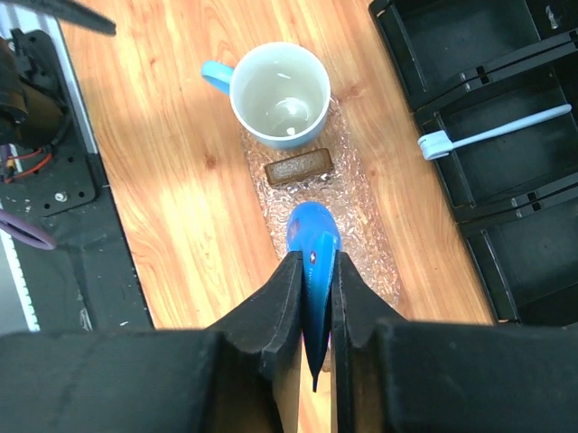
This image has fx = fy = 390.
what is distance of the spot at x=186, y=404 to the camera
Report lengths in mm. In camera coordinates, the spot at x=186, y=404 has a depth of 33 millimetres.
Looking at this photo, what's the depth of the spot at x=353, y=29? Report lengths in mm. The depth of the spot at x=353, y=29 is 422 millimetres.
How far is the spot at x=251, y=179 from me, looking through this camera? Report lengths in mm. The spot at x=251, y=179 is at a depth of 429 millimetres.
